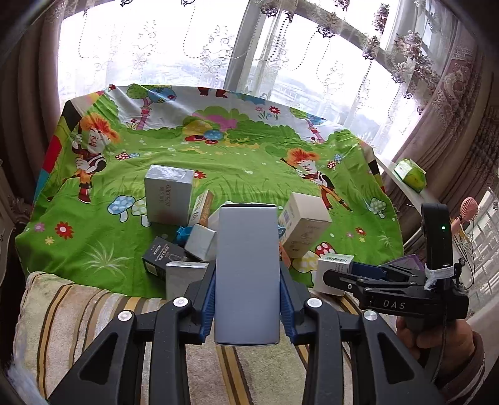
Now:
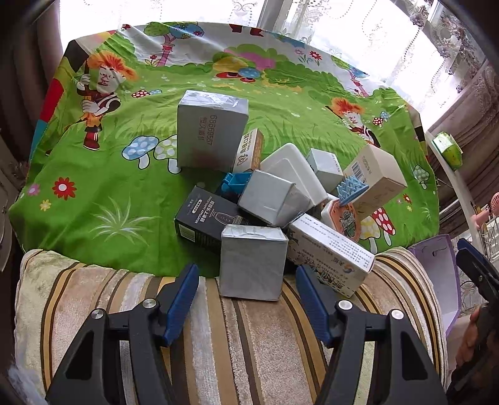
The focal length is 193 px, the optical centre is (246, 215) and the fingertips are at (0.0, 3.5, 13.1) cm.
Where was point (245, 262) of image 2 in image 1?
[180, 282]
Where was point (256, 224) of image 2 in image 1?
[194, 261]
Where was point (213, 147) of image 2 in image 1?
[170, 208]
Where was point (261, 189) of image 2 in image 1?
[198, 237]
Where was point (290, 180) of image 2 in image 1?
[215, 230]
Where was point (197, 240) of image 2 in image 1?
[158, 274]
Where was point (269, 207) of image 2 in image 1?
[202, 249]
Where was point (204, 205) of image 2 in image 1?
[162, 249]
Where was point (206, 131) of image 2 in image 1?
[165, 196]
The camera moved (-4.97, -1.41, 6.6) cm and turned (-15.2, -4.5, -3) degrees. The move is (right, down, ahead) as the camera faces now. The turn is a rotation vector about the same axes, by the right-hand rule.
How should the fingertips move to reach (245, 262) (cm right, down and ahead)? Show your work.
Same point in image 1: (180, 282)
Lens distortion: too large to triangulate
Depth by eye ≈ 11.8 cm
Right of the camera = (x - centre x) × depth / focal length = (245 - 246) × 11.8 / 193 = -0.1 cm
Down from the camera = (y - centre y) × depth / focal length = (262 - 215) × 11.8 / 193 = 2.9 cm
From the fingertips = (right, down, depth) - fingertips = (-0.1, 2.9, 11.8) - (0.0, 3.5, 13.1) = (-0.1, -0.6, -1.3) cm
Between the fingers? yes
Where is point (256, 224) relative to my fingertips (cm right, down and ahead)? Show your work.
Same point in image 1: (194, 261)
Lens distortion: small
Corrected for the turn = (194, 261) rotated by (15.2, 4.5, 3) degrees = (210, 206)
Parallax in x = 210 - 256 = -46 px
Pixels from centre = 210 - 246 = -36 px
Depth = (focal length × move right - pixels from centre × move ahead) / parallax = (193 × (-4.97) - (-36) × 6.6) / (-46) = (-959.21 - (-237.6)) / (-46) = -721.61 / (-46) = 15.7 cm
Right of the camera = (x - centre x) × depth / focal length = (256 - 246) × 15.7 / 193 = 0.8 cm
Down from the camera = (y - centre y) × depth / focal length = (224 - 215) × 15.7 / 193 = 0.7 cm
From the fingertips = (right, down, depth) - fingertips = (0.8, 0.7, 15.7) - (0.0, 3.5, 13.1) = (0.8, -2.8, 2.6) cm
Between the fingers? no
